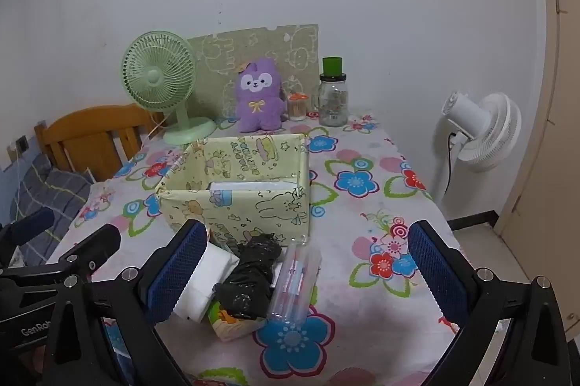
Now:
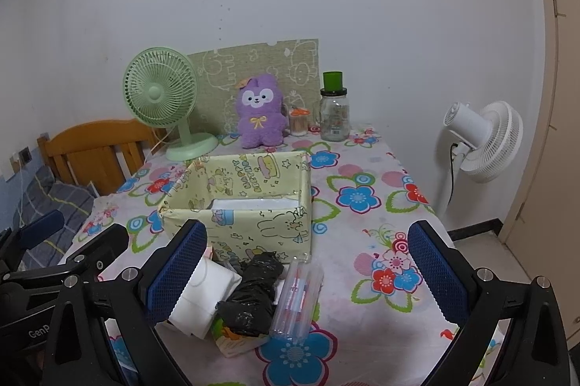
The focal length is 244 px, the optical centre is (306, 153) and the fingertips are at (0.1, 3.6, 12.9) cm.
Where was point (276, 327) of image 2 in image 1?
[273, 310]
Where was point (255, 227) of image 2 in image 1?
[253, 208]
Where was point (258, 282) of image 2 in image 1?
[256, 264]
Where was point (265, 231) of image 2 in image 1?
[263, 211]
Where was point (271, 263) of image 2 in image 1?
[269, 245]
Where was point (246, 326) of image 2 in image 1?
[243, 308]
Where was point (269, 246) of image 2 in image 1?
[267, 227]
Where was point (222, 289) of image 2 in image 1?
[219, 272]
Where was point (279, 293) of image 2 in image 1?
[277, 275]
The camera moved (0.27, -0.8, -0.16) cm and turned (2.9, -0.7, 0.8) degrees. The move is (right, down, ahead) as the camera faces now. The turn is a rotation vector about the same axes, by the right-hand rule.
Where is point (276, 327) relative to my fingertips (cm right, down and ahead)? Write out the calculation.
Same point in image 1: (273, 310)
Lens distortion: too large to triangulate
Depth ≈ 19.3 cm
Right of the camera ≈ -3.0 cm
Down from the camera ≈ 17.1 cm
Offset = (right, down, depth) − fingertips = (-3.0, 17.1, 19.3) − (0.1, 3.6, 12.9) = (-3.1, 13.5, 6.4) cm
Between the fingers? no
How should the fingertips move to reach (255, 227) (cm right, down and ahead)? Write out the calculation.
Same point in image 1: (253, 208)
Lens distortion: small
Corrected for the turn = (253, 208) rotated by (-2.9, 0.7, -0.8) degrees = (256, 222)
Shift in y = 222 − 227 = -5 px, too small to triangulate
Depth ≈ 26.6 cm
Right of the camera ≈ -5.9 cm
Down from the camera ≈ 8.6 cm
Offset = (right, down, depth) − fingertips = (-5.9, 8.6, 26.6) − (0.1, 3.6, 12.9) = (-6.0, 5.0, 13.7) cm
Between the fingers? no
